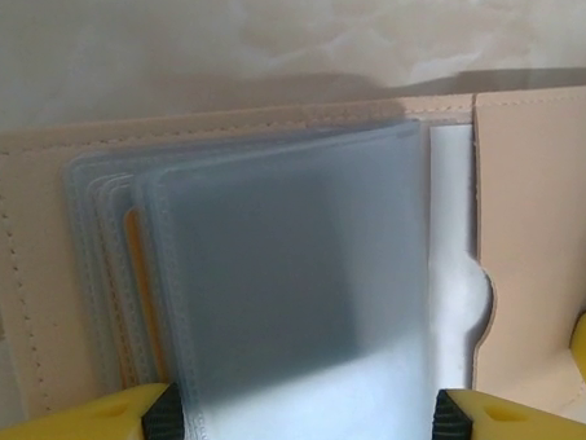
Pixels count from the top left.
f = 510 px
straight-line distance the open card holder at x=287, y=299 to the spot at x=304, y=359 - 14 mm.
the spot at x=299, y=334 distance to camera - 102 mm.
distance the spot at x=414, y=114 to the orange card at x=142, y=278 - 70 mm.
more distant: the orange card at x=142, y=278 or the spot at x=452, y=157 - The spot at x=452, y=157.
